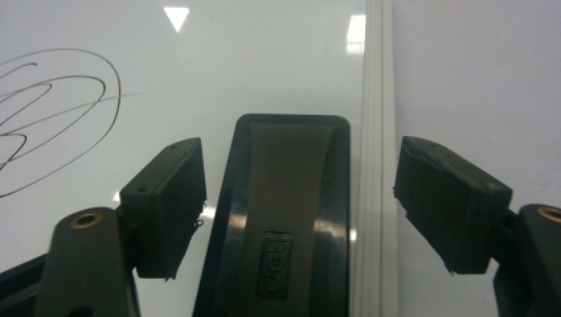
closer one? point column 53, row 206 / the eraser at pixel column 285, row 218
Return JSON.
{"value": "eraser at pixel column 285, row 218"}

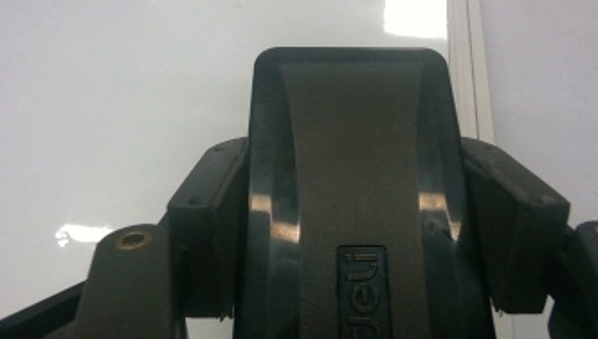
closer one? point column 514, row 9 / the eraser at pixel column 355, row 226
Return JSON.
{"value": "eraser at pixel column 355, row 226"}

